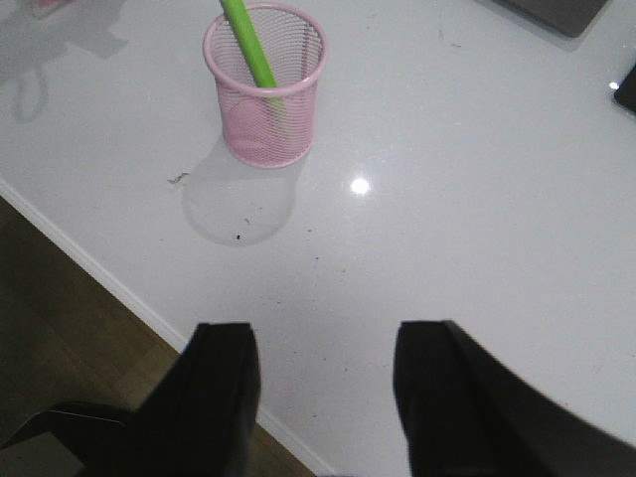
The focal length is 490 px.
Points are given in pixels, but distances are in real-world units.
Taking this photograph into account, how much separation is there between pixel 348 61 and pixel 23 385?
3.339ft

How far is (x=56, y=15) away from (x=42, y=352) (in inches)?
33.88

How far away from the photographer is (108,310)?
1.15 meters

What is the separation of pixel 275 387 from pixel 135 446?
280 millimetres

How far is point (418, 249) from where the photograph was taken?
0.40 m

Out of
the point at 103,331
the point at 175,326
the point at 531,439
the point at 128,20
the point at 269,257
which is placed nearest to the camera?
the point at 531,439

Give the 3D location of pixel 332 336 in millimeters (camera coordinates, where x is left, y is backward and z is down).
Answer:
(-13, -364, 81)

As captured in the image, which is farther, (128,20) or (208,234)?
(128,20)

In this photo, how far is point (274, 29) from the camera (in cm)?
38.4

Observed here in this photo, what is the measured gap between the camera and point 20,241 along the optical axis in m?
1.21

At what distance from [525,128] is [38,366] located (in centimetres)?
109.6

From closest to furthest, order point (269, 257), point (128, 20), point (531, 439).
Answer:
point (531, 439), point (269, 257), point (128, 20)

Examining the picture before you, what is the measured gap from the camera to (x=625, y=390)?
0.36 m

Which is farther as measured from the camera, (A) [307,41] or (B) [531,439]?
(A) [307,41]

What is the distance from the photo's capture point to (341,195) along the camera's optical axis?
41.9 centimetres

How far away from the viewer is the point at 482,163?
1.455 ft

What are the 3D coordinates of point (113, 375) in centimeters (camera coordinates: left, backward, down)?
(44.4, -109.0, 32.7)

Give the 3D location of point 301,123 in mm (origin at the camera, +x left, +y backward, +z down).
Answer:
(10, -388, -82)

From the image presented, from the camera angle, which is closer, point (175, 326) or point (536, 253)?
point (175, 326)

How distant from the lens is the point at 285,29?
1.253ft

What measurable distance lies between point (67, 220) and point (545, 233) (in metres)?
0.39

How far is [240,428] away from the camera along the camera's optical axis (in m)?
0.09

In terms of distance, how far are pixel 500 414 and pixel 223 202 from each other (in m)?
0.35
